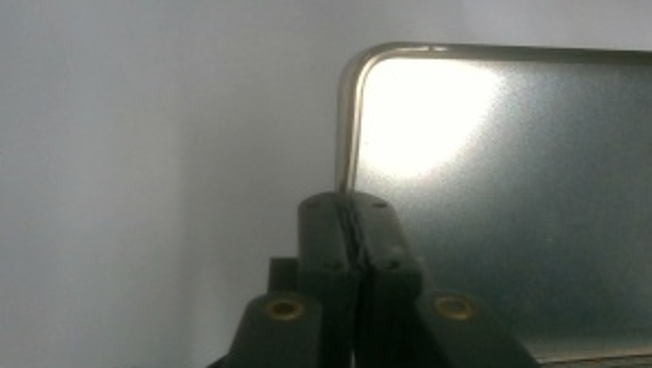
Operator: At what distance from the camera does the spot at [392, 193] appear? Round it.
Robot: The camera is 14 cm from the spot at [392, 193].
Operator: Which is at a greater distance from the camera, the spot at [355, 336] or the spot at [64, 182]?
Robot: The spot at [64, 182] is the more distant one.
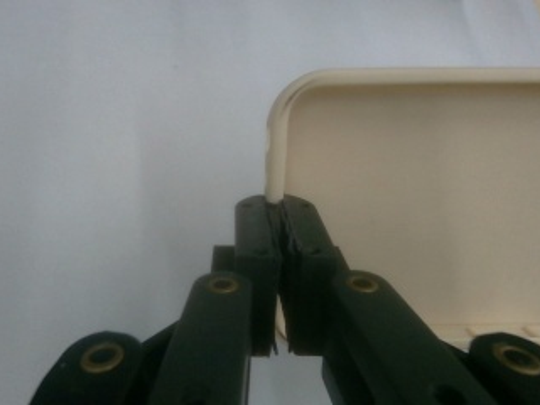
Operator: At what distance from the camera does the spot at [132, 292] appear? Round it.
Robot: The camera is 15 cm from the spot at [132, 292].
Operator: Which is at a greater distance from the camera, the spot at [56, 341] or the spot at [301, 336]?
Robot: The spot at [56, 341] is the more distant one.
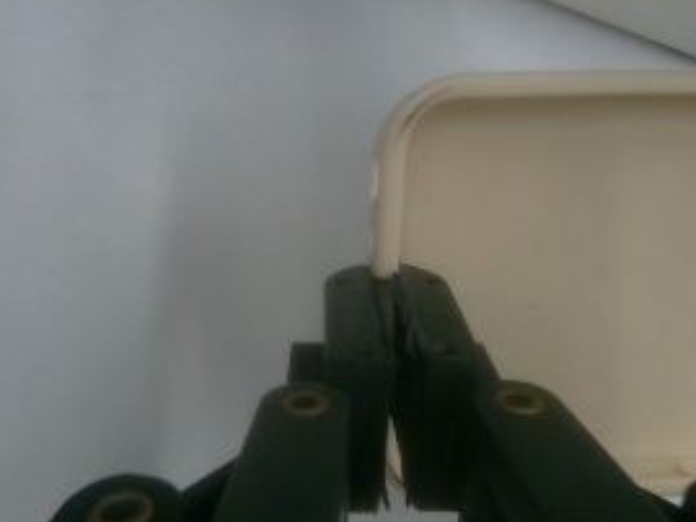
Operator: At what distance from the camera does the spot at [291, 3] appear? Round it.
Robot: The camera is 22 cm from the spot at [291, 3].
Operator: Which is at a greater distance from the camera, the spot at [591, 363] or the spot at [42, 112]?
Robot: The spot at [42, 112] is the more distant one.
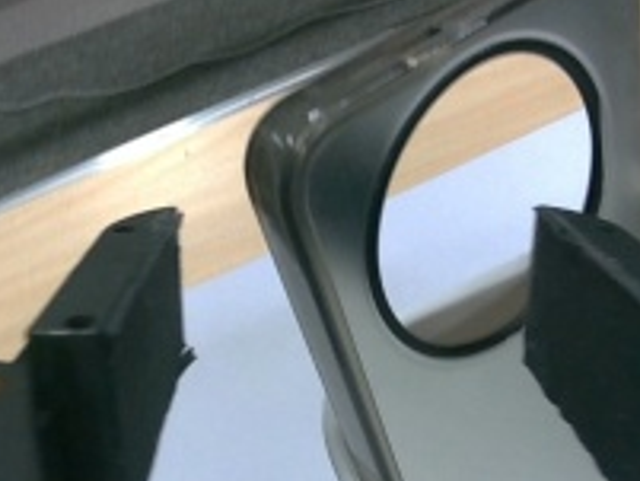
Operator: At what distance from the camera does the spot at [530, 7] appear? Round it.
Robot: The camera is 10 cm from the spot at [530, 7].
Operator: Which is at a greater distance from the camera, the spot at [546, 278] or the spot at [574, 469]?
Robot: The spot at [574, 469] is the more distant one.
